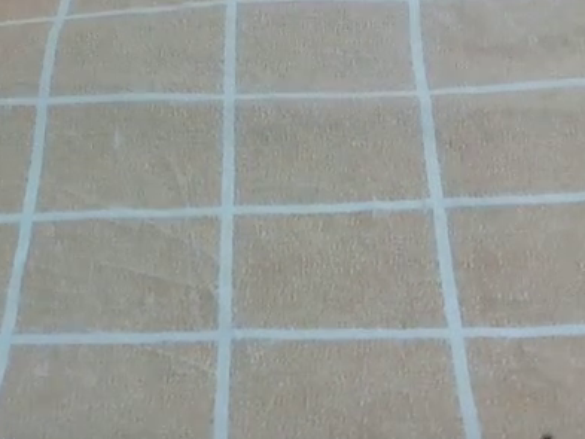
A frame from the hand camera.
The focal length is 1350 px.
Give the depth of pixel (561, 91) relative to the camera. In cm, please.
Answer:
Approximately 33.5 centimeters.
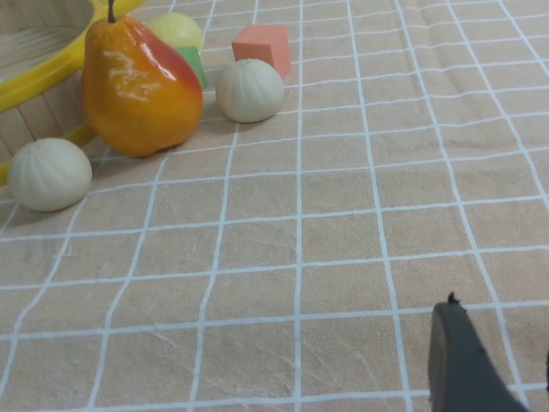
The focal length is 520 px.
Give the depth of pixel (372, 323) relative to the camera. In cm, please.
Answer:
Approximately 24.8 centimeters.
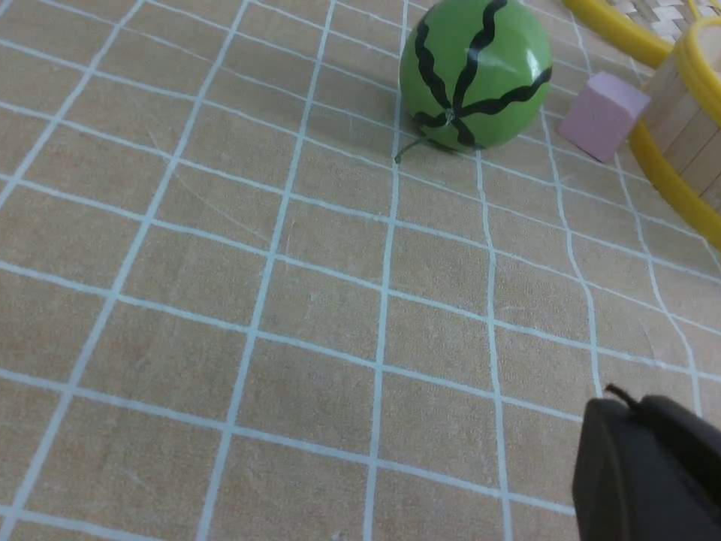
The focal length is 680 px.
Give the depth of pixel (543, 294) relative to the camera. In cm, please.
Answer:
Approximately 30.3 centimeters.
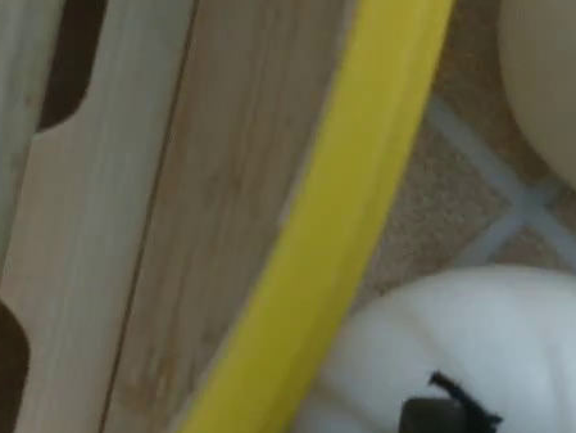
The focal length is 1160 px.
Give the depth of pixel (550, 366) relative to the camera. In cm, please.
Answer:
Approximately 12.2 centimeters.
